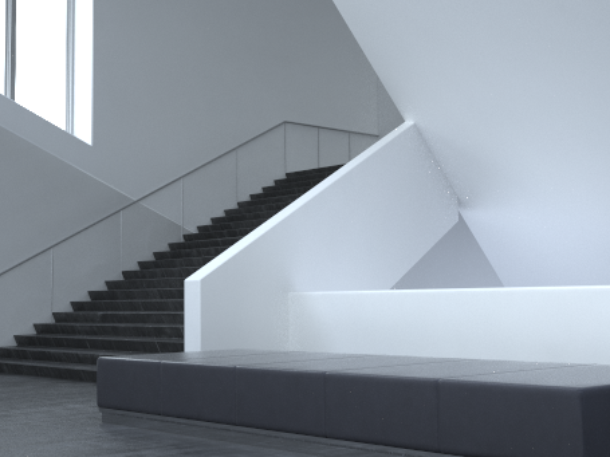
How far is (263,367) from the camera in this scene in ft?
28.7

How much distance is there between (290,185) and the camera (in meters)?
23.8

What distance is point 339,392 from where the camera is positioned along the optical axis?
7.96m

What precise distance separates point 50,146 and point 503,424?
15.1 m

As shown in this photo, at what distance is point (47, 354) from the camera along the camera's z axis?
58.7ft

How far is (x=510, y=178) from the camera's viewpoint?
18.0 m

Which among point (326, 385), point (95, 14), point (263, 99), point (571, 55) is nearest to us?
point (326, 385)

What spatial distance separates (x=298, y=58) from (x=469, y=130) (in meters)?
8.92

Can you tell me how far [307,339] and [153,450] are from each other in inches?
245

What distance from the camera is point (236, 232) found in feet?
69.9

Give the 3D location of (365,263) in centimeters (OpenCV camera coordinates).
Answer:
(87, 50, 1710)

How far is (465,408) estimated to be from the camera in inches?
274

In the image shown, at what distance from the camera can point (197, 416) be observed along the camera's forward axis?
9.47 m

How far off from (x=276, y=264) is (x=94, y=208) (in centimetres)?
705

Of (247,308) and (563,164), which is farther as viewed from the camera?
(563,164)

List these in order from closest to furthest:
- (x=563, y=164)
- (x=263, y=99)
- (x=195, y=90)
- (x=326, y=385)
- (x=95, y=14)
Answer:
(x=326, y=385) → (x=563, y=164) → (x=95, y=14) → (x=195, y=90) → (x=263, y=99)

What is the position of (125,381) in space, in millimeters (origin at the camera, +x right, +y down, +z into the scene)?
(-1516, 1294, 10476)

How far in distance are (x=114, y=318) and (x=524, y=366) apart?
37.8ft

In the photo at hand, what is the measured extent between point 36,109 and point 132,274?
3305 millimetres

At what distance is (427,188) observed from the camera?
62.3ft

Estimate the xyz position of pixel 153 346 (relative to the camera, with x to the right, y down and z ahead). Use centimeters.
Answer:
(-196, 153, 1601)

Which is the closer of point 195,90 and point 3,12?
point 3,12

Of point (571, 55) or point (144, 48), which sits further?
point (144, 48)
